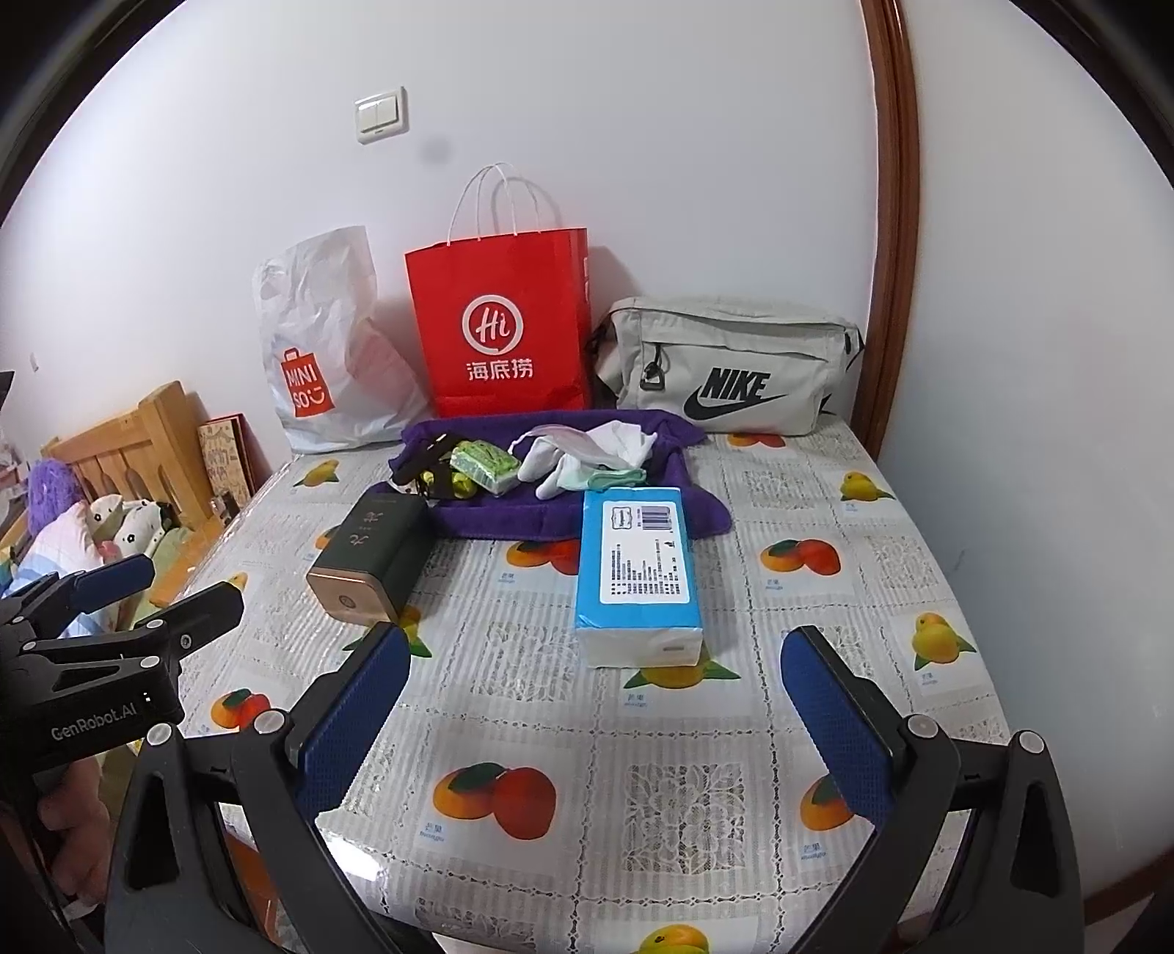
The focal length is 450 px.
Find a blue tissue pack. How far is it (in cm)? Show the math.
Position in the image: (637, 573)
Edges: (577, 578), (694, 578)
Span in the image = 694 - 577 = 117 px
Actual span ≈ 8.7 cm
Depth = focal length · actual span / span in the image = 450 · 8.7 / 117 = 33.5 cm
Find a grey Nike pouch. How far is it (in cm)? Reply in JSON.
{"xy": [727, 368], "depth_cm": 55.5}
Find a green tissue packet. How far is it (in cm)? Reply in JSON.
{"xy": [485, 463], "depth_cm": 48.8}
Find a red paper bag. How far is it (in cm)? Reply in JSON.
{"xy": [503, 331], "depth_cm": 56.3}
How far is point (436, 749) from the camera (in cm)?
27.5
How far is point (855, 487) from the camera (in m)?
0.50
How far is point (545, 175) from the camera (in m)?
0.54
